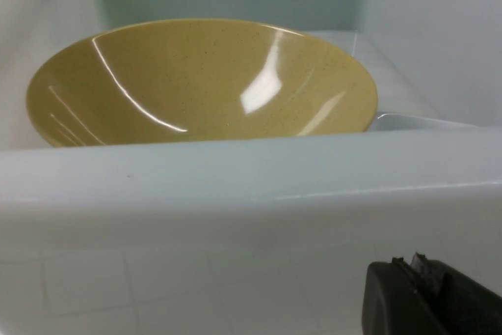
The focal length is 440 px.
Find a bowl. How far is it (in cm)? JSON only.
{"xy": [199, 79], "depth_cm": 38.1}
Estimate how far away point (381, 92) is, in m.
0.465
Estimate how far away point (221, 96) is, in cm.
37.8
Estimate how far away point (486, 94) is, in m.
0.374
